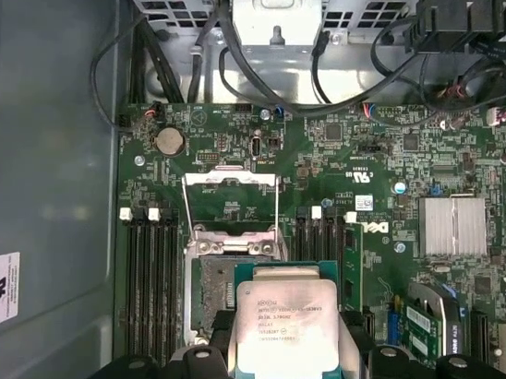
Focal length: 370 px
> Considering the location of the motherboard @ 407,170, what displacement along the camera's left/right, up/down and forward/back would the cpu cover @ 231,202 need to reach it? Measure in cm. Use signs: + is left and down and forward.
(-13.2, -2.4, 0.0)
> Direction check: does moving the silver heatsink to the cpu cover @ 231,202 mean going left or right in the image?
left
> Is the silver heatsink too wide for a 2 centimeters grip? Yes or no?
yes
